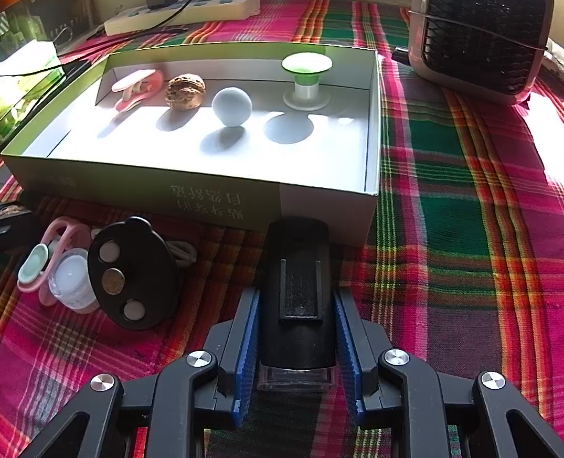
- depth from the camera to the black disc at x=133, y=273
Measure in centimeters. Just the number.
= 12.1
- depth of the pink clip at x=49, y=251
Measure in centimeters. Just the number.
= 12.8
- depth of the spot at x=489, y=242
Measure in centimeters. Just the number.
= 14.1
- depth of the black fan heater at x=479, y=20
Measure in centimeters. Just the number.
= 16.8
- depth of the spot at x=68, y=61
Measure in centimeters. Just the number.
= 35.4
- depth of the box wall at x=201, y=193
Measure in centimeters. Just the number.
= 13.5
